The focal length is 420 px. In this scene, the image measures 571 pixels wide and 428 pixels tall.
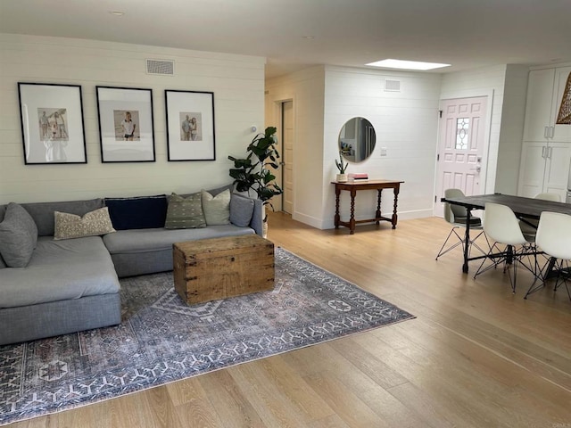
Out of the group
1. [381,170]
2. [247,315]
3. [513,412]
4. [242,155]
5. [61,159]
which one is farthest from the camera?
[381,170]

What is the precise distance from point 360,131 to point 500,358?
4.61 metres

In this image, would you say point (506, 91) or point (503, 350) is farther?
point (506, 91)

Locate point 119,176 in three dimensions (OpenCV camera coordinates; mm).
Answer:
(-2035, -466, 5191)

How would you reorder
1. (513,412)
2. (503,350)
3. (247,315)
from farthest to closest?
(247,315)
(503,350)
(513,412)

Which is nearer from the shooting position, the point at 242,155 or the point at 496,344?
the point at 496,344

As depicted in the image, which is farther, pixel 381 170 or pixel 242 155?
pixel 381 170

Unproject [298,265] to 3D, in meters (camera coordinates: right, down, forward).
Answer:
(0.15, 0.59, 4.85)

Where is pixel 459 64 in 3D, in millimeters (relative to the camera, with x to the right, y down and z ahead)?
(2569, -2201, 6219)

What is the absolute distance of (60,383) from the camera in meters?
2.52

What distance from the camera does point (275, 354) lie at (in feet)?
9.46

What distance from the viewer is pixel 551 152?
6191mm

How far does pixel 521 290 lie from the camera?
414cm

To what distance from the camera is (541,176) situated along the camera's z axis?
20.9 ft

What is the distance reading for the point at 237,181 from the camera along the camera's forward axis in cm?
573

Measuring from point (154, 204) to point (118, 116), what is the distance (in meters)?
1.16

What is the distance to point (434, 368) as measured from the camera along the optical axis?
272 cm

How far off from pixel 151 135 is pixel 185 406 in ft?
12.3

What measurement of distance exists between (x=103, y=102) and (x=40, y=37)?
0.89 meters

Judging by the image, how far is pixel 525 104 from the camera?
21.1 feet

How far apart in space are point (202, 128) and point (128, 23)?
1731 mm

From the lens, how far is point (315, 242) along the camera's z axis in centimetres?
596

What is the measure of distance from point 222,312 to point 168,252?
1.25 m
